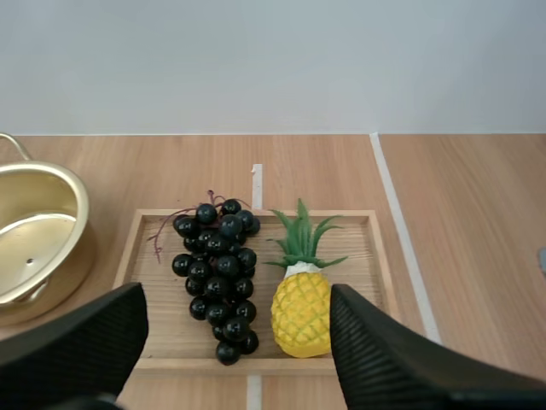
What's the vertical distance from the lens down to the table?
31.5 cm

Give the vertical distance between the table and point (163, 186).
0.0 cm

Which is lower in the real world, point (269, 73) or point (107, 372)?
point (269, 73)

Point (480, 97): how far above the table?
6.0 cm

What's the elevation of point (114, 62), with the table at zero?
11.0 cm

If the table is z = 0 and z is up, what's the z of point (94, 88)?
7.6 cm

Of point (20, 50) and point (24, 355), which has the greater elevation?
point (24, 355)

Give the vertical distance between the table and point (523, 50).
12.2 cm

